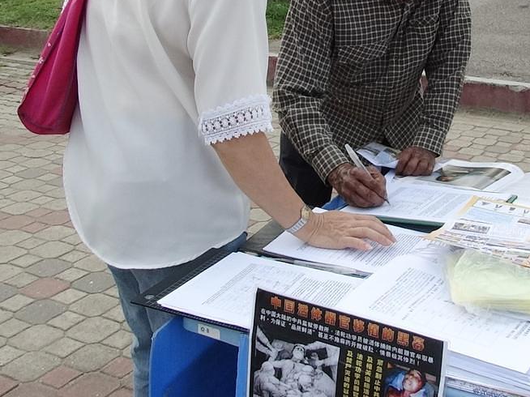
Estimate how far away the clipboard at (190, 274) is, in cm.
147.9
